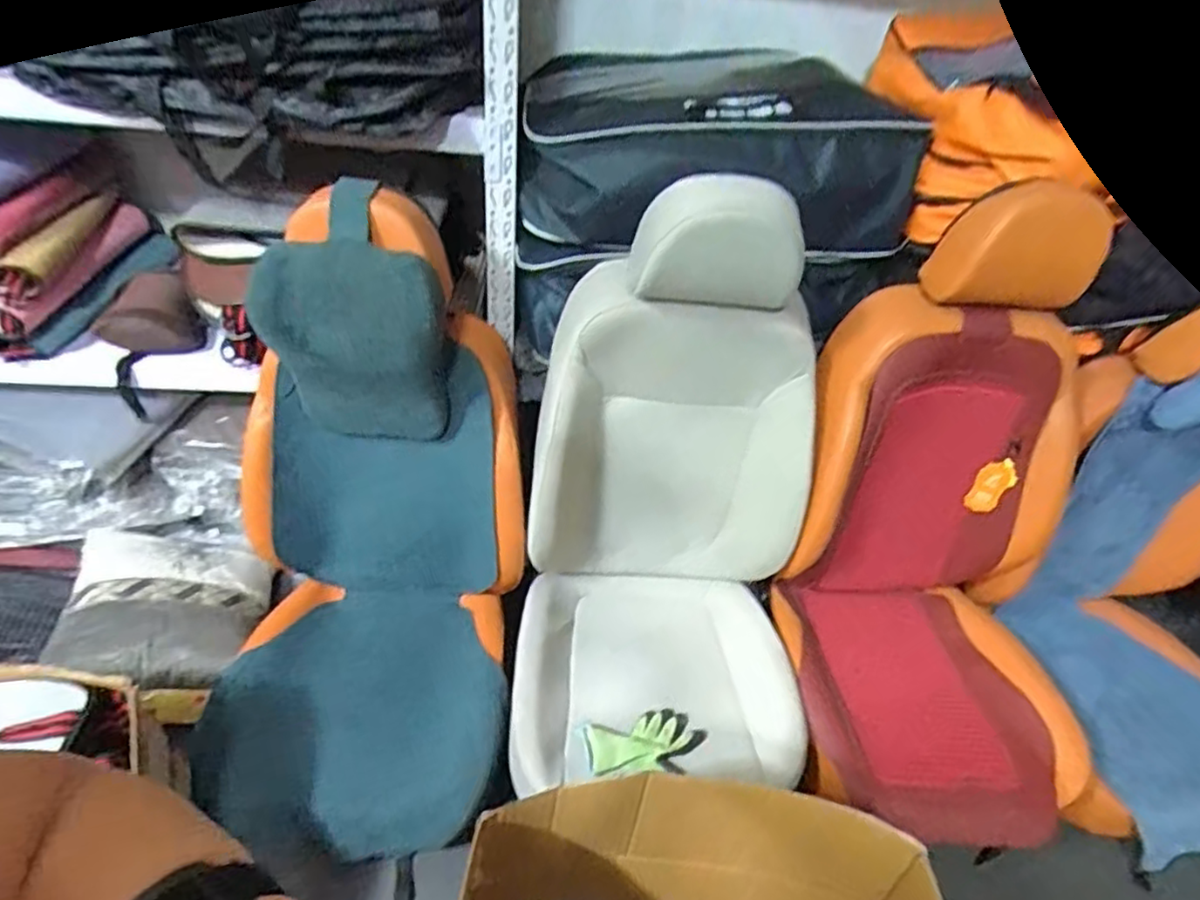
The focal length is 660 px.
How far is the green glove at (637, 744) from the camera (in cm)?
104.9
